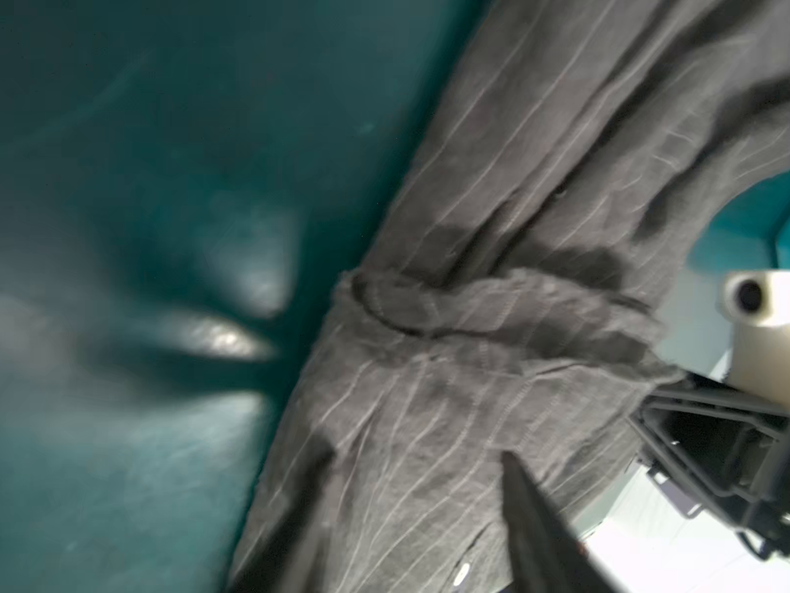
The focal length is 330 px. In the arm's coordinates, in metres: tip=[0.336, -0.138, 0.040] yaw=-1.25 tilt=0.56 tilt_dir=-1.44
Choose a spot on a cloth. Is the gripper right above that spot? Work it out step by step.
Cloth: pixel (515, 257)
Where the gripper would land: (392, 436)
Offset right in the image ≈ 0.047 m
Offset up in the image ≈ 0.046 m
Image right, in the arm's axes = (cos(yaw), sin(yaw)) = (cos(-1.25), sin(-1.25)) = (0.315, -0.949)
Image up, in the arm's axes = (-sin(yaw), cos(yaw)) = (0.949, 0.315)
Move = offset right * image right + offset up * image up = 0.047 * (0.315, -0.949) + 0.046 * (0.949, 0.315) = (0.058, -0.030) m
Goal = tip + move = (0.336, -0.138) + (0.058, -0.030) = (0.394, -0.168) m
Distance to move = sqrt(0.058^2 + (-0.030)^2) = 0.065 m
Lined up (within 0.02 m)? 0.065 >= 0.02, so no
